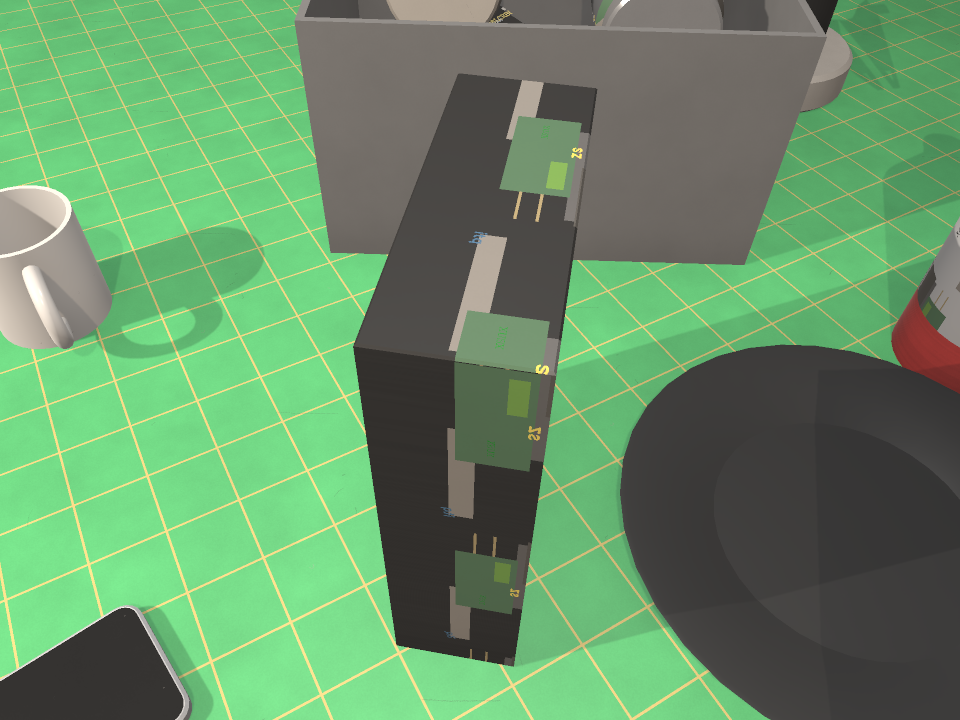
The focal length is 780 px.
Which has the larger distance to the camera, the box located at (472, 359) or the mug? the mug
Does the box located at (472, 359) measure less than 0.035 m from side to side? no
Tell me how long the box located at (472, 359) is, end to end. 0.258 m
